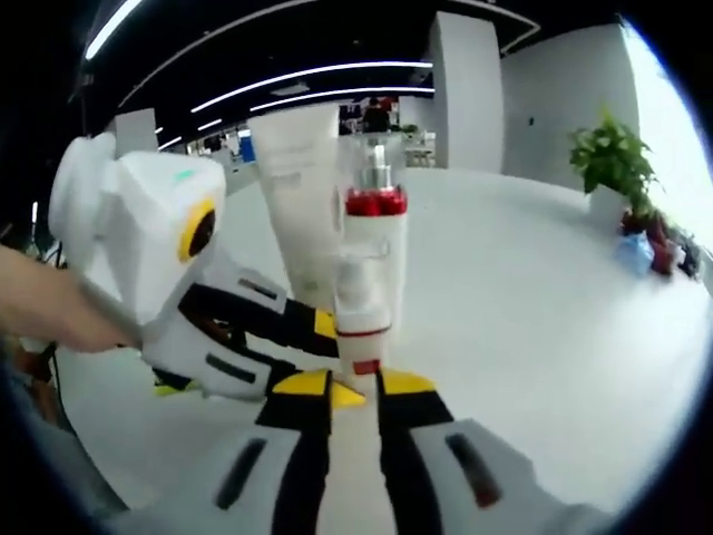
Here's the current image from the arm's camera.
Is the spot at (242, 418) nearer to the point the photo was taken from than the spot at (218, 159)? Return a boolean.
True
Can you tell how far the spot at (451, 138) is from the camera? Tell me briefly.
That's 6.9ft.
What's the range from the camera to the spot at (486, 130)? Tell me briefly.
6.5ft or so.
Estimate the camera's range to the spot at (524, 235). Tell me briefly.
Its depth is about 1.2ft.
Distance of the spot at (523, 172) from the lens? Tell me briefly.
It's roughly 7.4ft from the lens.
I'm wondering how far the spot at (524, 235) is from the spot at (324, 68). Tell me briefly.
It comes to 16.2ft.
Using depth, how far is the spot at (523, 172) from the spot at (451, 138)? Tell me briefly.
About 3.8ft, straight-line.
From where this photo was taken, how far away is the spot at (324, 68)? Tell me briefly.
The camera is 11.0ft from the spot at (324, 68).
